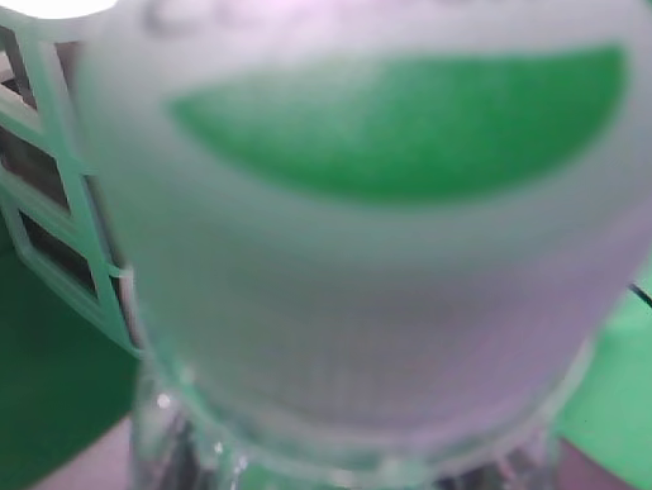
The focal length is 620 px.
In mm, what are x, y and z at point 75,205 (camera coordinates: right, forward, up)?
(-187, 466, 29)

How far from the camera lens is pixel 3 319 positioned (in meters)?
0.582

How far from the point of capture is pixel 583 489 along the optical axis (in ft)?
0.258

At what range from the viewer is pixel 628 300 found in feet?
1.951

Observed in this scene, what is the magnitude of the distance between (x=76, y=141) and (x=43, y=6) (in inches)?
3.44

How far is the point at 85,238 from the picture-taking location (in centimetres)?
48.8

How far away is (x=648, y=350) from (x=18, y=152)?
564 millimetres

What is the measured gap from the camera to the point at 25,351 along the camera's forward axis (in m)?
0.553

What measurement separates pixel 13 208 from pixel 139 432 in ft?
1.898

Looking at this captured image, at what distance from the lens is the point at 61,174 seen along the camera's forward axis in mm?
455

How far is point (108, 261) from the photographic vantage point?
0.483m

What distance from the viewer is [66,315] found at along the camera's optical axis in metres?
0.588

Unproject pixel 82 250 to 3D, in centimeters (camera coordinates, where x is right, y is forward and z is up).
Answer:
(-19.6, 50.4, -0.4)

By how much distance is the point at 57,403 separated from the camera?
510 mm

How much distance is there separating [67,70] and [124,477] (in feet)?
1.215

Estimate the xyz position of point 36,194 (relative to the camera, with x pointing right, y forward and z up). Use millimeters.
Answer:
(-254, 547, 45)

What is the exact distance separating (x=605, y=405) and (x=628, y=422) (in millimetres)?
20

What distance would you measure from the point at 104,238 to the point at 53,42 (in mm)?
151
